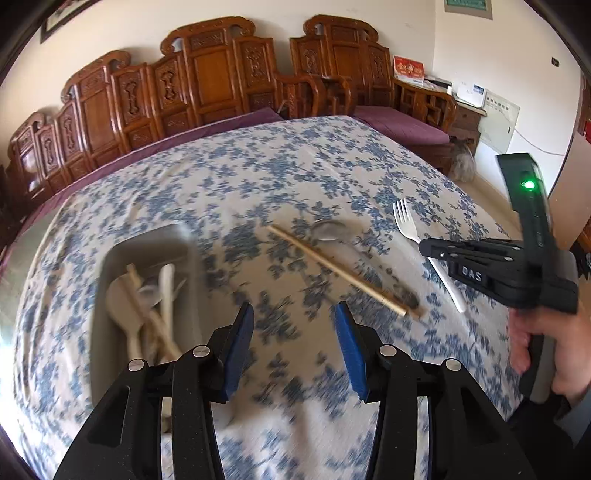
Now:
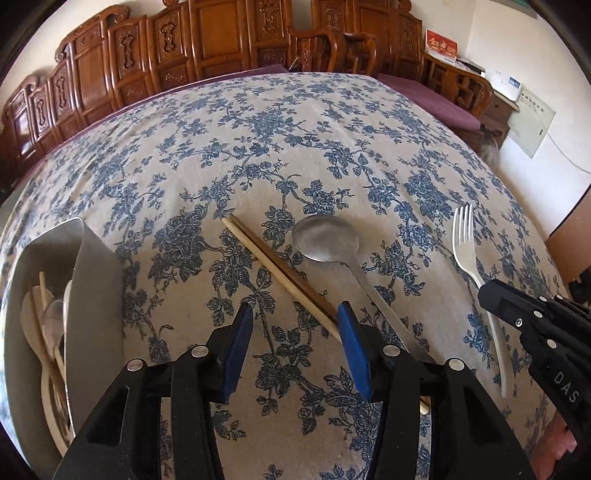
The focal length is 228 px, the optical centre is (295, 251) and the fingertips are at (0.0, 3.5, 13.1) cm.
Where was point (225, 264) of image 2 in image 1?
[274, 249]
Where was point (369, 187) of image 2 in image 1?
[351, 202]
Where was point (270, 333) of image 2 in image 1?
[307, 278]
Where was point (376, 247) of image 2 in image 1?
[358, 233]
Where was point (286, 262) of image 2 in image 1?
[309, 244]
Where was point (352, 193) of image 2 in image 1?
[341, 206]
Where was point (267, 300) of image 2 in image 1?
[303, 262]
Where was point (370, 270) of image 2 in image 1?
[356, 244]
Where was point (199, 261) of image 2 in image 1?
[258, 249]
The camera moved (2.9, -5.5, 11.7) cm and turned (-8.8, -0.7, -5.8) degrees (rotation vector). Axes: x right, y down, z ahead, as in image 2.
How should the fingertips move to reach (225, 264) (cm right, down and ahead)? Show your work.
Same point in image 1: (274, 249)
Lens distortion: small
Without the rotation = (274, 249) rotated by (8.8, 0.7, 5.8) degrees = (279, 212)
Parallax in x = 279 - 225 = 54 px
Pixels from centre = 279 - 295 = -16 px
Depth = (focal length · move right - pixels from centre · move ahead) / parallax = (228 · 2.9 - (-16) · 11.7) / 54 = (661.2 - (-187.2)) / 54 = 848.4 / 54 = 15.7 cm
Right of the camera ≈ -5.0 cm
Down from the camera ≈ 0.9 cm
From the fingertips = (right, down, depth) - fingertips = (-5.0, 0.9, 15.7) - (0.0, 3.5, 13.1) = (-5.0, -2.6, 2.6) cm
Between the fingers? no
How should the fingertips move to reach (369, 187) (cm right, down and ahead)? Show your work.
Same point in image 1: (351, 202)
Lens distortion: too large to triangulate
Depth by eye ≈ 19.5 cm
Right of the camera ≈ 6.8 cm
Down from the camera ≈ -5.9 cm
From the fingertips = (right, down, depth) - fingertips = (6.8, -5.9, 19.5) - (0.0, 3.5, 13.1) = (6.8, -9.4, 6.4) cm
Between the fingers? no
